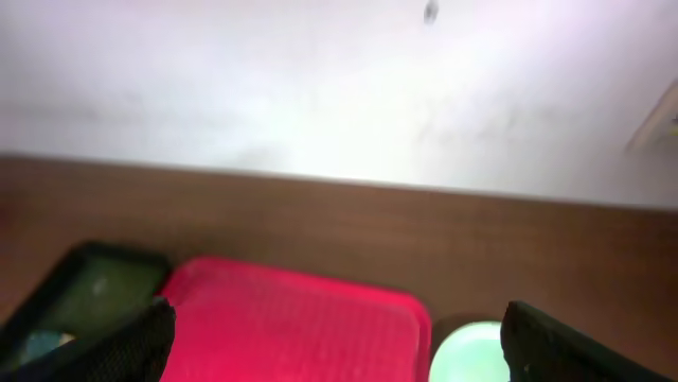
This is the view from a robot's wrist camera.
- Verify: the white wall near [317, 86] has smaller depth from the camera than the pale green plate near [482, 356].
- no
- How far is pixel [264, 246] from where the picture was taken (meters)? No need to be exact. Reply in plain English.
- 0.62 metres from the camera.
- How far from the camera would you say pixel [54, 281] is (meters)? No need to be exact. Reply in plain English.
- 0.55 metres.
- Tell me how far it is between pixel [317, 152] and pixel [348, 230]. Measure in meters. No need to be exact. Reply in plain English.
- About 0.17 metres, straight-line.
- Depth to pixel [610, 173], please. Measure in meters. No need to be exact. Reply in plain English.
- Its depth is about 0.60 metres.
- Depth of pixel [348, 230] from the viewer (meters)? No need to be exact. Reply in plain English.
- Pixel [348, 230] sits about 0.64 metres away.
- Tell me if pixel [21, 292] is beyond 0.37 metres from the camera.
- yes
